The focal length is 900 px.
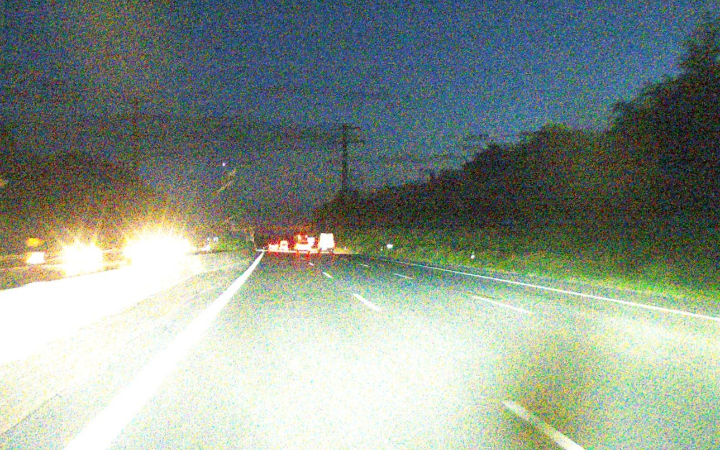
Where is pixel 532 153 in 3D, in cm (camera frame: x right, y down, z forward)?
(1370, -543, 7284)

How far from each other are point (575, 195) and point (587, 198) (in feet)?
2.57

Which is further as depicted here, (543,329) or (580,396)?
(543,329)

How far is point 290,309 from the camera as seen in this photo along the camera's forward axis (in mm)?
19736

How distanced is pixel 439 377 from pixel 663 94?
3932 cm

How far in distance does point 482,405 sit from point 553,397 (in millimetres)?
986

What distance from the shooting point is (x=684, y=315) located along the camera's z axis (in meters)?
20.3

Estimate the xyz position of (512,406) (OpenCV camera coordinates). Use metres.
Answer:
(1.42, 1.61, 8.51)

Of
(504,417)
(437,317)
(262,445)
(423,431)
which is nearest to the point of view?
(262,445)

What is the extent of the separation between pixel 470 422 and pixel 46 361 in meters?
5.72

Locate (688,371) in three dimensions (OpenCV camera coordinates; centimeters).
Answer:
(402, 171, 1131)

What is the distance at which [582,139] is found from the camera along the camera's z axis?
227 feet

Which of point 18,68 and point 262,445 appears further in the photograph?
point 18,68

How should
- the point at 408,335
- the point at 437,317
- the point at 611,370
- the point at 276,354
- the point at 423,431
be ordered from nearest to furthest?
1. the point at 423,431
2. the point at 611,370
3. the point at 276,354
4. the point at 408,335
5. the point at 437,317

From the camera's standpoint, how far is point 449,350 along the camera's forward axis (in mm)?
12730

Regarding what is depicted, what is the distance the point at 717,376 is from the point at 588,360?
1687mm

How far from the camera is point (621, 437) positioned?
7.34 meters

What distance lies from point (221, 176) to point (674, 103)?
120ft

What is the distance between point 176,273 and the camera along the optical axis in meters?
31.7

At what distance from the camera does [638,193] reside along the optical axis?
147ft

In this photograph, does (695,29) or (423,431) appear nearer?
(423,431)

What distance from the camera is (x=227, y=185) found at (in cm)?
7216

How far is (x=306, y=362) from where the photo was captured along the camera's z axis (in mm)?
11212
